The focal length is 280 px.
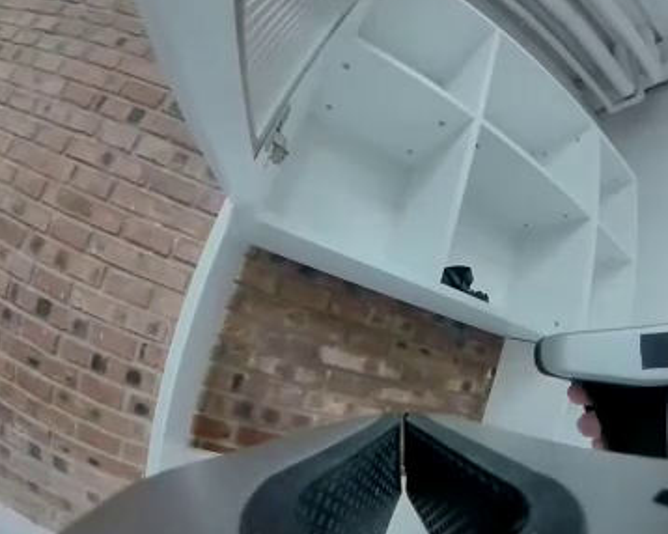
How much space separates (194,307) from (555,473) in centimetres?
34.3

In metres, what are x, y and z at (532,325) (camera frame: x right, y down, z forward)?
(0.366, 0.111, 0.434)

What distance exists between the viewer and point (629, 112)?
90.9 cm

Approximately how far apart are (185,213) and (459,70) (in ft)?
2.51

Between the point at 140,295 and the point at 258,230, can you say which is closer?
the point at 258,230

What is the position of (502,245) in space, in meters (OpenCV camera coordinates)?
(0.472, -0.066, 0.700)

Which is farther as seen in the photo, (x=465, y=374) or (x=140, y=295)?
(x=465, y=374)

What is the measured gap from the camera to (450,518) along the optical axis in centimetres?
6.8

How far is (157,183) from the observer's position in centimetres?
59.9

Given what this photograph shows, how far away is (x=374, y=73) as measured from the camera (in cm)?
43.0

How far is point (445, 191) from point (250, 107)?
1.131ft

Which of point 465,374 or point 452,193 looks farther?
point 465,374

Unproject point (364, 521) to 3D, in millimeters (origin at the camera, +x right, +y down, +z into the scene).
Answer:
(6, 87, 76)

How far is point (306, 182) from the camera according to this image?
0.59 metres

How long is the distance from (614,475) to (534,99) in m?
0.90

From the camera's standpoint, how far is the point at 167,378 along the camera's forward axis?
0.993 ft

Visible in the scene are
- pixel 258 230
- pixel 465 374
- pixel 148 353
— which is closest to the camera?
pixel 258 230

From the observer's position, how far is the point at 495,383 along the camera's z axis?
2.135 feet

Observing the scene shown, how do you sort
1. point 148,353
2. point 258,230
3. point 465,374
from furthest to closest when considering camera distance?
point 465,374 > point 148,353 > point 258,230

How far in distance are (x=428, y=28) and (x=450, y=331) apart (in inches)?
31.72

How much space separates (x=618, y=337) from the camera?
0.09 metres

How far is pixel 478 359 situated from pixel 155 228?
0.91 meters

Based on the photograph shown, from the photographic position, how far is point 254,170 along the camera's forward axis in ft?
1.04
